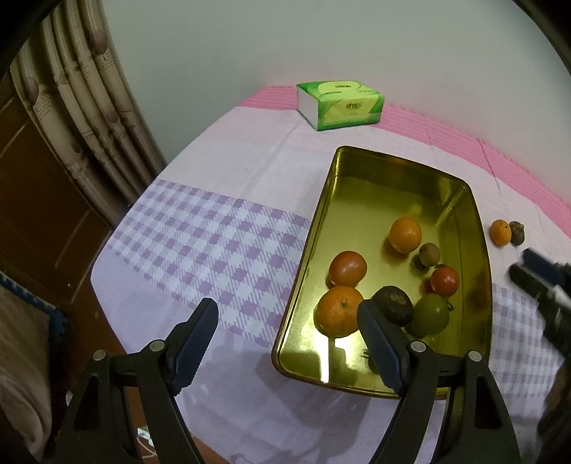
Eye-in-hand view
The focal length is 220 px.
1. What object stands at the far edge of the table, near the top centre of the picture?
A green and white box
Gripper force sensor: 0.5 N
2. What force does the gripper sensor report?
0.5 N
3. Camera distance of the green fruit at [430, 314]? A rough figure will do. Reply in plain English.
Around 0.14 metres.
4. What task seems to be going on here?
Round fruits are being moved into or out of a tray.
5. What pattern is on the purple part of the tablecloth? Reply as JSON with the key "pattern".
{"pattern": "checked"}
